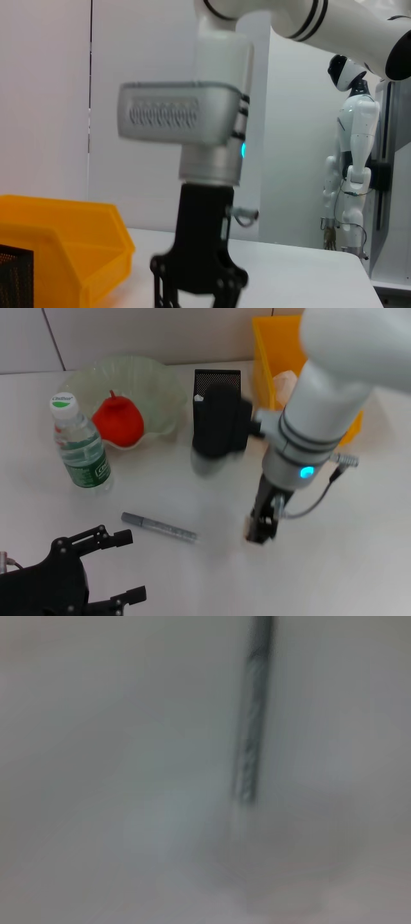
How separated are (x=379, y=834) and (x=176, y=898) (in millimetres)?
116

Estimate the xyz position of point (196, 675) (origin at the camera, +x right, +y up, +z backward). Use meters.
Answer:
(-0.008, 0.055, -0.223)

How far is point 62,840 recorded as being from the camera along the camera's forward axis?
21.3 centimetres

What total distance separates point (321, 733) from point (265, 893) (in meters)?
0.094

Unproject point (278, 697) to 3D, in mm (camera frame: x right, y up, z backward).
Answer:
(39, 42, -221)

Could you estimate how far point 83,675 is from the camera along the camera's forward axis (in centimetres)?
22.2

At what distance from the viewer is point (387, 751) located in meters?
0.219

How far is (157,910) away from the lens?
0.685ft

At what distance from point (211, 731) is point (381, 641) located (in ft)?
0.361

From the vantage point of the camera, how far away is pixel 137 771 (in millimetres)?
217

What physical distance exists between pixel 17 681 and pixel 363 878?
0.722 ft

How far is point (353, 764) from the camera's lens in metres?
0.218

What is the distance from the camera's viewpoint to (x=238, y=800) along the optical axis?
8.47 inches

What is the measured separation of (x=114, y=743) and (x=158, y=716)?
0.029 meters

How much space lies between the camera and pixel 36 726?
220 mm

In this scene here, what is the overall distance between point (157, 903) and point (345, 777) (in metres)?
0.124

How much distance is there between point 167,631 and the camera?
22.5 centimetres

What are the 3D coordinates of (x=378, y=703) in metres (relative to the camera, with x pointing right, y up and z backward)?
(0.095, 0.038, -0.221)
